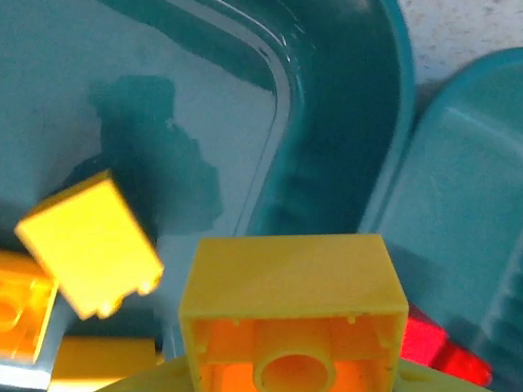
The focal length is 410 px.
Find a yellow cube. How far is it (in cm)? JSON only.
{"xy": [84, 236], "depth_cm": 13.7}
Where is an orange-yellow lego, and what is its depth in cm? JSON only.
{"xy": [2, 292], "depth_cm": 14.4}
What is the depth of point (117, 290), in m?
0.146
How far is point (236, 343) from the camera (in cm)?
6.7
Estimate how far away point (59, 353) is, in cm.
16.4
